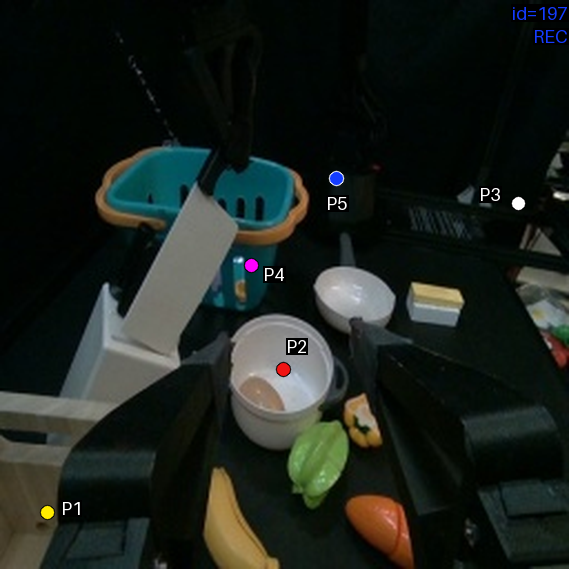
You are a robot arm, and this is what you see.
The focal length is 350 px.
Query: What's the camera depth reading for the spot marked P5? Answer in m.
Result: 0.724
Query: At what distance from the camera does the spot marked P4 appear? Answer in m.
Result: 0.487
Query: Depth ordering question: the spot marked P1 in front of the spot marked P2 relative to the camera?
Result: yes
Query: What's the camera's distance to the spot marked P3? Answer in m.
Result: 0.933
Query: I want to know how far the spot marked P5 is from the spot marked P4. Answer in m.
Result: 0.317
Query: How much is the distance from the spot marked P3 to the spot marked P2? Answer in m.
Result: 0.833
